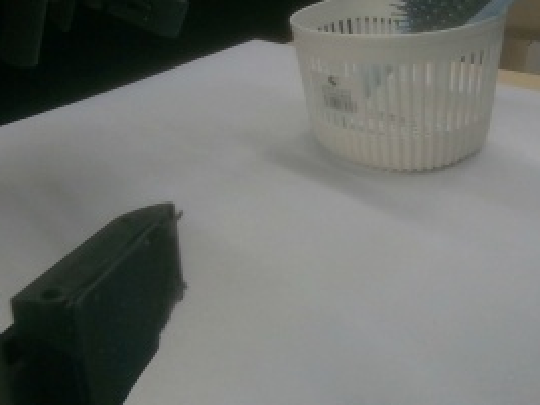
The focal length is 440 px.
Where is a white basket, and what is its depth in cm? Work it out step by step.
Position in the image: (397, 87)
Opposite edges: (297, 46), (494, 77)
Span in the image = √((494 - 297)² + (77 - 46)²) = 199 px
Actual span ≈ 14.1 cm
Depth = focal length × actual span / span in the image = 440 × 14.1 / 199 = 31.2 cm
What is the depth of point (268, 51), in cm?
60.6
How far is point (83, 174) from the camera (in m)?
0.369
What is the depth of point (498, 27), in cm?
29.2
